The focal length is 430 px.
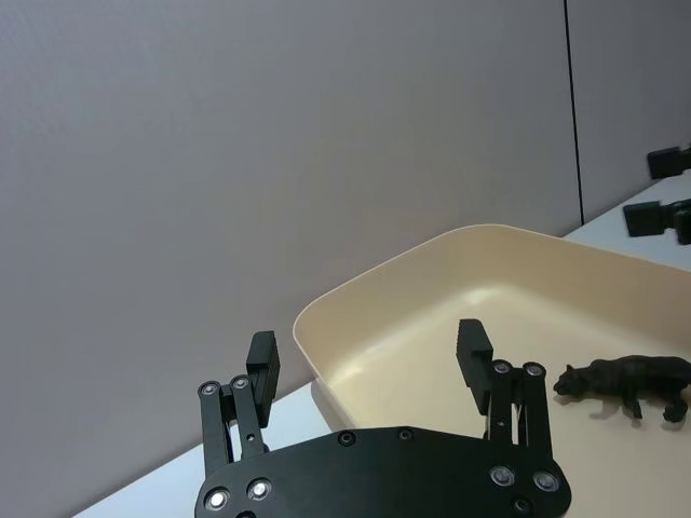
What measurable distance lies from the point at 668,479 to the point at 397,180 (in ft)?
0.99

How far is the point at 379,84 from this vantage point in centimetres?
38.3

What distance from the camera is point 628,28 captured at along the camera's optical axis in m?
0.50

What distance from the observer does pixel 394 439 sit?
0.12m

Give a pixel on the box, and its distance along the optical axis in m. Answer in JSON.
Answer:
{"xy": [377, 325], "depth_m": 0.438}

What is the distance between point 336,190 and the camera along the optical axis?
0.39m

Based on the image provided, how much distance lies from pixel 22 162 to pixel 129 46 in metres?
0.11

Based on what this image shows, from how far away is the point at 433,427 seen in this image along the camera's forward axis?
333mm

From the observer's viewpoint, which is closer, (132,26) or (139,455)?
(132,26)

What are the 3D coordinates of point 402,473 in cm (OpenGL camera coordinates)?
(1.5, -5.9, -11.2)

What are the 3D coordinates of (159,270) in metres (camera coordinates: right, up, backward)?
(-0.151, -0.014, -0.340)

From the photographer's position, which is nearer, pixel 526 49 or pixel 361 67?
pixel 361 67

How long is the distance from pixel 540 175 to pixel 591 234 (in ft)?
0.35

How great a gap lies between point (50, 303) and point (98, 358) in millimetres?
57

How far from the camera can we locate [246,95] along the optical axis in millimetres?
336

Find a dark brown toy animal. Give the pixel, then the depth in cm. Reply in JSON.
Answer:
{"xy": [633, 380], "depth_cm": 29.4}

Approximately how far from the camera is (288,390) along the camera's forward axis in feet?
1.39

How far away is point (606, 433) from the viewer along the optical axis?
0.958 feet

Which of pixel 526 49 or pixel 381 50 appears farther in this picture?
pixel 526 49
